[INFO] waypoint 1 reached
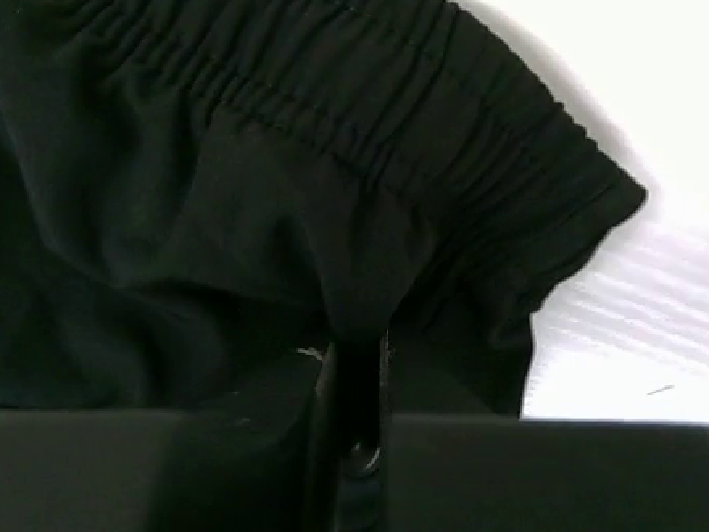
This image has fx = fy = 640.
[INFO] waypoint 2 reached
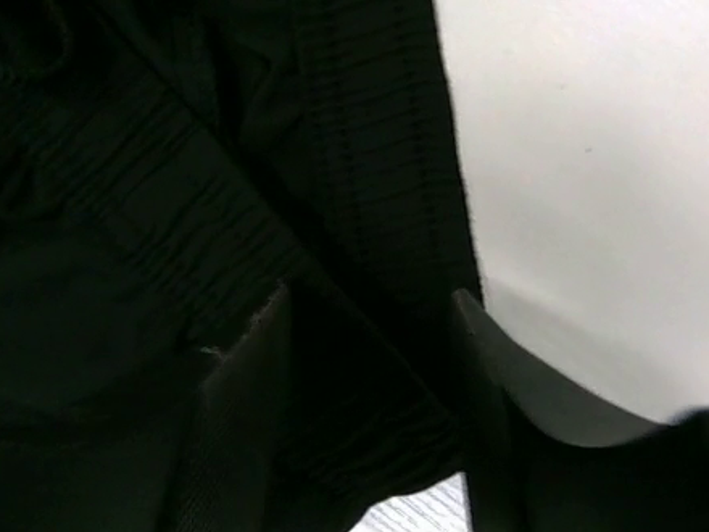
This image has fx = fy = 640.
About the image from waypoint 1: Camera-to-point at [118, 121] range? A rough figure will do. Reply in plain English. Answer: It's about 5 inches away.
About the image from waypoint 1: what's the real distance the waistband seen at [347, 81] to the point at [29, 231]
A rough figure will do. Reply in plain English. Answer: ~3 inches
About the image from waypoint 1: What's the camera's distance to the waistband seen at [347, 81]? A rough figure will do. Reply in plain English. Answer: That's 5 inches.
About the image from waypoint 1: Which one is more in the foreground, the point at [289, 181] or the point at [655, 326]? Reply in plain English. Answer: The point at [289, 181], it seems.
